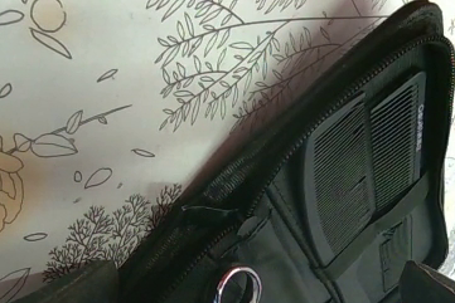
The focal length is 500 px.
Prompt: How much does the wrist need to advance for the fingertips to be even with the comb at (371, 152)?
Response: 6.6 centimeters

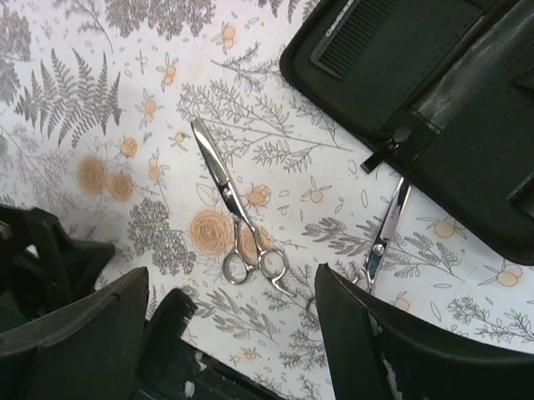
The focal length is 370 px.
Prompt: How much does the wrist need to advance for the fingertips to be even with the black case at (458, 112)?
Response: 11.7 centimeters

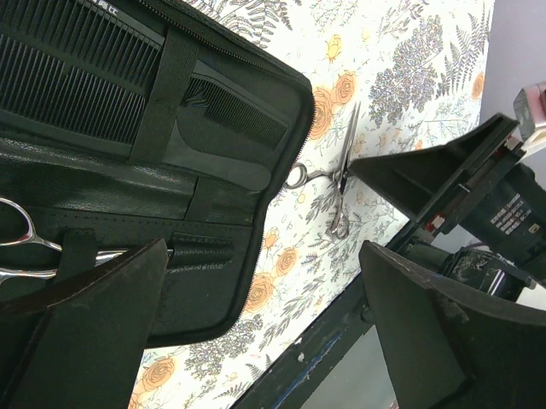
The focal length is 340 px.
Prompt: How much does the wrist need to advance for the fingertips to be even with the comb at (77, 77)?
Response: 6.3 centimeters

